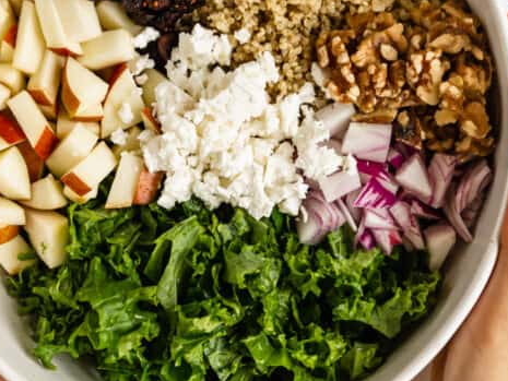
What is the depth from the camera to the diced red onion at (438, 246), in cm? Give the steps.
Opposite edges: (438, 223), (438, 270)
Actual size across the line of sight ≈ 2.1 cm
Size in pixels = 270 - 223 = 47 px
Focal length ≈ 1530 px
Depth = focal length × actual size / size in pixels = 1530 × 2.1 / 47 = 68.4 cm
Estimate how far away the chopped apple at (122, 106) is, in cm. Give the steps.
Opposite edges: (124, 66), (113, 134)
Actual size across the line of sight ≈ 3.2 cm
Size in pixels = √((124 - 113)² + (134 - 66)²) = 69 px
Depth = focal length × actual size / size in pixels = 1530 × 3.2 / 69 = 71.0 cm
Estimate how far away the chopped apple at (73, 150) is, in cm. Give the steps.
Opposite edges: (94, 124), (53, 174)
Actual size across the line of sight ≈ 3.0 cm
Size in pixels = √((94 - 53)² + (174 - 124)²) = 65 px
Depth = focal length × actual size / size in pixels = 1530 × 3.0 / 65 = 70.6 cm
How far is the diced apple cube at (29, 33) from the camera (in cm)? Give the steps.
Opposite edges: (33, 2), (22, 73)
Actual size across the line of sight ≈ 3.3 cm
Size in pixels = √((33 - 22)² + (73 - 2)²) = 72 px
Depth = focal length × actual size / size in pixels = 1530 × 3.3 / 72 = 70.1 cm
